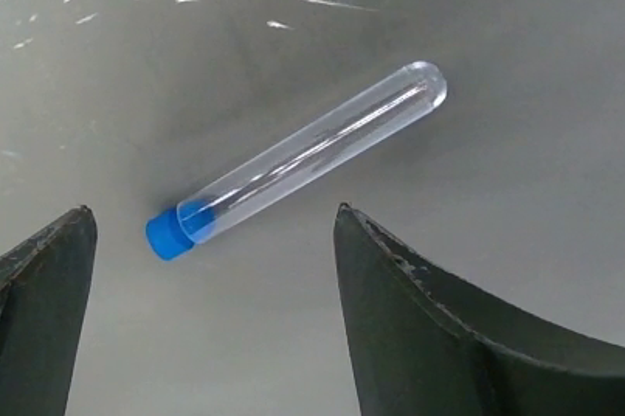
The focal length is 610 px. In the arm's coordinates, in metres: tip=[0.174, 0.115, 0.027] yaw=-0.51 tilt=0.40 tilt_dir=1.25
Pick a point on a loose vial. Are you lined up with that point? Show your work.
Loose vial: at (300, 157)
Spot straight below the gripper: (220, 178)
Gap right in the image ≈ 0.021 m
Gap up in the image ≈ 0.008 m
Image right, in the arm's axes = (cos(yaw), sin(yaw)) = (cos(-0.51), sin(-0.51)) = (0.873, -0.488)
Image up, in the arm's axes = (-sin(yaw), cos(yaw)) = (0.488, 0.873)
Move = gap right × image right + gap up × image up = 0.021 × (0.873, -0.488) + 0.008 × (0.488, 0.873) = (0.022, -0.003) m
New position = tip + move = (0.174, 0.115) + (0.022, -0.003) = (0.196, 0.112) m
Length of the move = √(0.022² + (-0.003)²) = 0.022 m
Lined up (within 0.02 m)? 0.022 ≥ 0.02, so no
